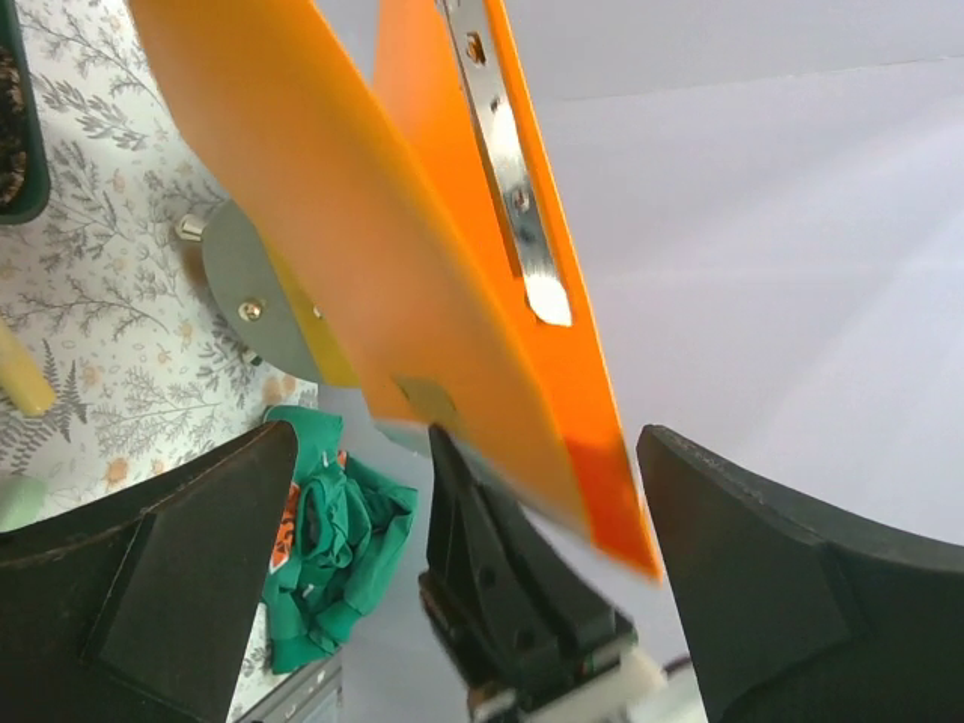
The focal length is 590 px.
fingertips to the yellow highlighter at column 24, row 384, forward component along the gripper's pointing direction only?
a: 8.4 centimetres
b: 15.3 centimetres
b
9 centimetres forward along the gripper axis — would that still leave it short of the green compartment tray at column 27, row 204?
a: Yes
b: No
a
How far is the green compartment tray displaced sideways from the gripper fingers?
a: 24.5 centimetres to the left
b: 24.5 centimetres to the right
a
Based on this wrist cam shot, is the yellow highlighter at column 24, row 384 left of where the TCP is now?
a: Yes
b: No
a
